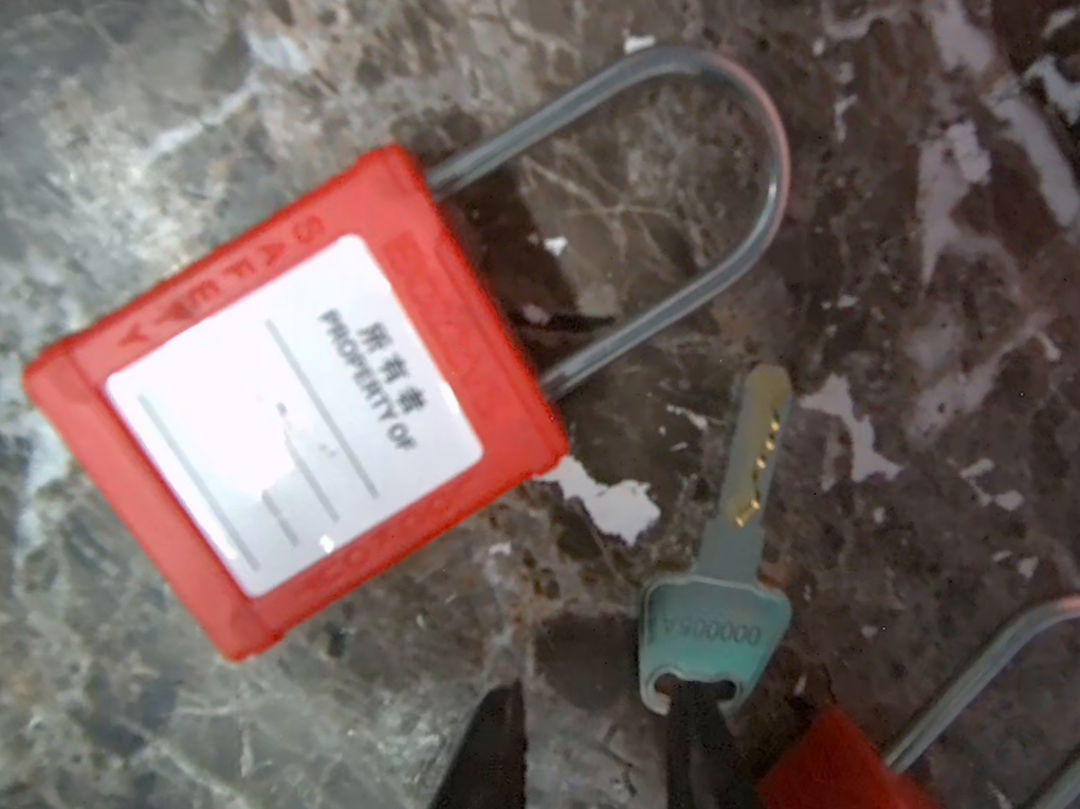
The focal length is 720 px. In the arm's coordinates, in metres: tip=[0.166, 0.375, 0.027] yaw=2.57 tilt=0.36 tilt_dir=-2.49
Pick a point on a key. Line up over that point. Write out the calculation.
Key: at (715, 619)
Going straight down, the gripper lands at: (570, 654)
Offset right in the image ≈ 0.023 m
Offset up in the image ≈ 0.004 m
Image right, in the arm's axes = (cos(yaw), sin(yaw)) = (cos(2.57), sin(2.57)) = (-0.841, 0.541)
Image up, in the arm's axes = (-sin(yaw), cos(yaw)) = (-0.541, -0.841)
Move = offset right * image right + offset up * image up = 0.023 * (-0.841, 0.541) + 0.004 * (-0.541, -0.841) = (-0.022, 0.009) m
New position = tip + move = (0.166, 0.375) + (-0.022, 0.009) = (0.144, 0.384) m
Length of the move = sqrt((-0.022)^2 + 0.009^2) = 0.024 m
Already lined up (within 0.02 m)? 0.024 >= 0.02, so no
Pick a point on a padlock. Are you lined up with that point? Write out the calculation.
Padlock: at (306, 403)
Going straight down, the gripper lands at: (570, 654)
Offset right in the image ≈ -0.031 m
Offset up in the image ≈ 0.043 m
Image right, in the arm's axes = (cos(yaw), sin(yaw)) = (cos(2.57), sin(2.57)) = (-0.841, 0.541)
Image up, in the arm's axes = (-sin(yaw), cos(yaw)) = (-0.541, -0.841)
Move = offset right * image right + offset up * image up = -0.031 * (-0.841, 0.541) + 0.043 * (-0.541, -0.841) = (0.003, -0.053) m
New position = tip + move = (0.166, 0.375) + (0.003, -0.053) = (0.169, 0.322) m
Length of the move = sqrt(0.003^2 + (-0.053)^2) = 0.053 m
Lined up (within 0.02 m)? 0.053 >= 0.02, so no
